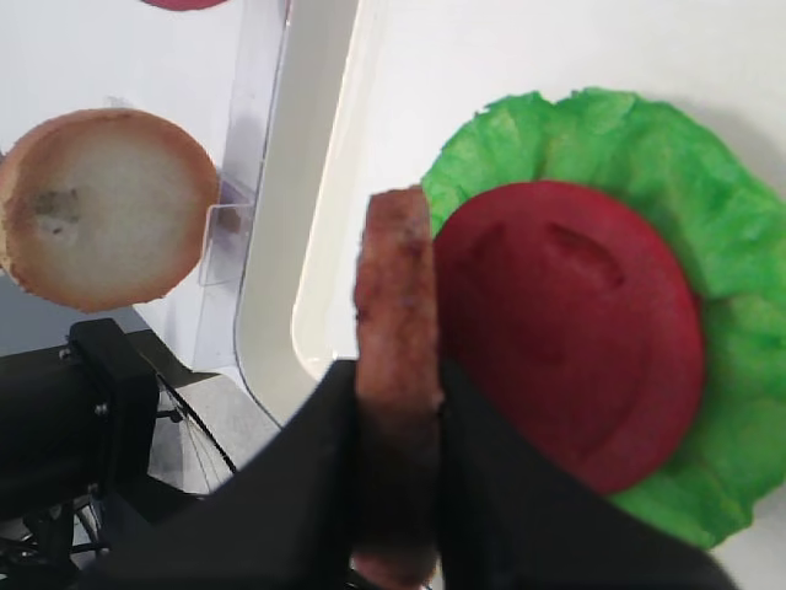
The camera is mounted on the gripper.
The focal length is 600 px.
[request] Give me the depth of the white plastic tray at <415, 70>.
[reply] The distance between the lens and the white plastic tray at <415, 70> is 21.2 centimetres.
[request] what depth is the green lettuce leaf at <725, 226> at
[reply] The depth of the green lettuce leaf at <725, 226> is 12.6 centimetres.
